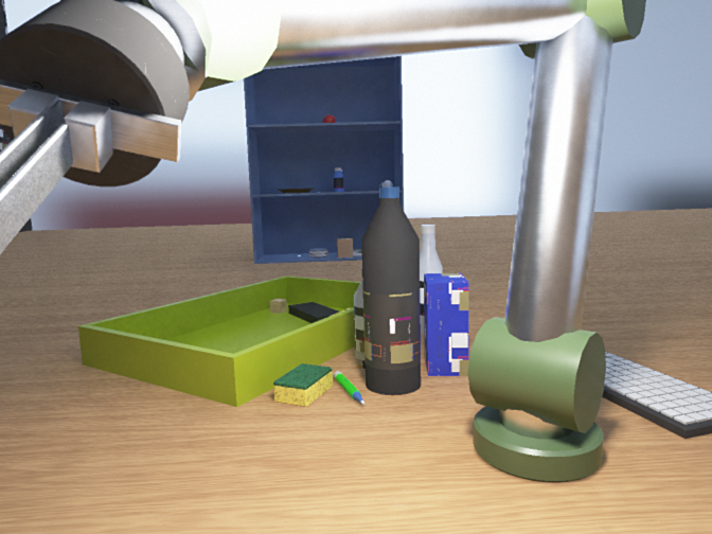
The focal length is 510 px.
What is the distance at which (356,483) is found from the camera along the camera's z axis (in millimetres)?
543

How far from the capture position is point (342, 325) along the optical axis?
38.43 inches

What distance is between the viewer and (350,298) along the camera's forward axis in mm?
1325

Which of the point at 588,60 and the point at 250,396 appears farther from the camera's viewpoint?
the point at 250,396

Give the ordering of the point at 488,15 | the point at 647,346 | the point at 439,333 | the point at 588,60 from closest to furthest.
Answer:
the point at 488,15
the point at 588,60
the point at 439,333
the point at 647,346

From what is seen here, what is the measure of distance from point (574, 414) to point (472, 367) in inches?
4.56

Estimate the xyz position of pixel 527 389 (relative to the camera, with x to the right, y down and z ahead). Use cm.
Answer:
(18.0, 12.9, 54.0)

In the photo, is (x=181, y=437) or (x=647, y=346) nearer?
(x=181, y=437)

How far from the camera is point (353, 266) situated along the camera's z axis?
210.6cm

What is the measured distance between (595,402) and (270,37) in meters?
0.497

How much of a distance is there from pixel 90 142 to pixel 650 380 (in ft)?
2.615

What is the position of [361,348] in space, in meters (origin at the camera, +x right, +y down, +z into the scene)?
(0.010, 0.149, 0.935)

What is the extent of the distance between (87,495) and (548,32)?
69.2 centimetres

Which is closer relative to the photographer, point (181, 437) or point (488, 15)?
point (488, 15)

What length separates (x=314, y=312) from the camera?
1219mm

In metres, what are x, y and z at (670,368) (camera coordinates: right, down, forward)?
(0.522, 0.169, 0.854)

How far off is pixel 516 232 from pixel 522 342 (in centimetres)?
12.7

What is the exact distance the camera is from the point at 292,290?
1424mm

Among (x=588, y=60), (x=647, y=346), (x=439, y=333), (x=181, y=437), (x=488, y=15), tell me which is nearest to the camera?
(x=488, y=15)

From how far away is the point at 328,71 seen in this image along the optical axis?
7.876 ft

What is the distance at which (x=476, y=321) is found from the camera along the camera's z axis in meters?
1.185

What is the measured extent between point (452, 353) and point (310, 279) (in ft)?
2.045

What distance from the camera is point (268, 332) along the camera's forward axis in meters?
1.134
